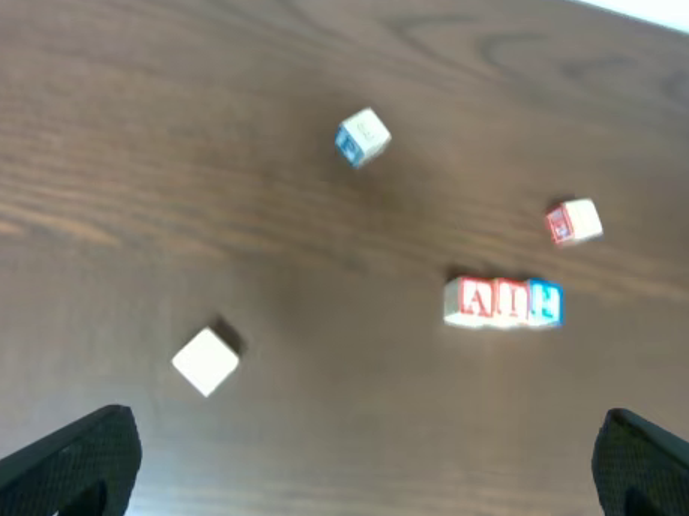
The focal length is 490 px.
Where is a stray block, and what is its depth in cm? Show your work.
Location: (574, 222)
Edge pixels: (566, 201), (580, 242)
Size in the image = √((580 − 566)² + (242 − 201)²) = 43 px
True size ≈ 3.9 cm
Depth = focal length × true size ÷ size in the image = 490 × 3.9 ÷ 43 = 44.4 cm
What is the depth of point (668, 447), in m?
0.075
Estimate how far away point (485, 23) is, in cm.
50.2
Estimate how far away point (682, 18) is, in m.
0.587
